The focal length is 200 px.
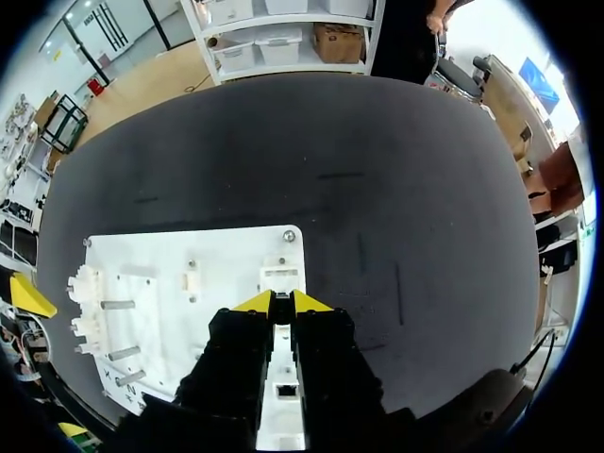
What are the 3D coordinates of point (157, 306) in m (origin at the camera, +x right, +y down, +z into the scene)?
(-0.126, 0.081, 0.145)

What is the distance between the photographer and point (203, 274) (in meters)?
0.154

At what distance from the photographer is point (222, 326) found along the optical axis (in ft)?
0.228

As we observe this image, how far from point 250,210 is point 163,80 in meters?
2.154

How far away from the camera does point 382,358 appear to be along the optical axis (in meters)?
0.128

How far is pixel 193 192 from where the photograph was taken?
183 mm

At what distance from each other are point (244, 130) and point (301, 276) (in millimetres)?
165

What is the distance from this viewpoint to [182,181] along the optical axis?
7.40 inches

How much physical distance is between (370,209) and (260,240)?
0.100m

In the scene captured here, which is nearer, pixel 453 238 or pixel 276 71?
pixel 453 238

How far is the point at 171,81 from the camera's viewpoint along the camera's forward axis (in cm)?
127.3

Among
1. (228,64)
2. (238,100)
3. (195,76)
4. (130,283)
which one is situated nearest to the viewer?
(130,283)

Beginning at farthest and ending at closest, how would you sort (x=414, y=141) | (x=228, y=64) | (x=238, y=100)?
(x=228, y=64)
(x=238, y=100)
(x=414, y=141)

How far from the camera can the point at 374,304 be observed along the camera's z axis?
0.473ft

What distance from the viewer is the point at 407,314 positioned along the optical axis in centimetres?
13.8

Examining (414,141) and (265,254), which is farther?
(414,141)

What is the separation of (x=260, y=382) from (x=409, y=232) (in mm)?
167

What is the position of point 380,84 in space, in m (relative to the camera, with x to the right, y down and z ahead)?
(0.133, -0.201, 0.222)

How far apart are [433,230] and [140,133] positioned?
404 mm

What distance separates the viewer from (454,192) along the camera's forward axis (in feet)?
0.549

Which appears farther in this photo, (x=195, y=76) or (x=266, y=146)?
(x=195, y=76)

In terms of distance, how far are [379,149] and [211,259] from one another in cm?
19.5

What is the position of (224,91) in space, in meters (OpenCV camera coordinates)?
(-0.094, -0.184, 0.229)
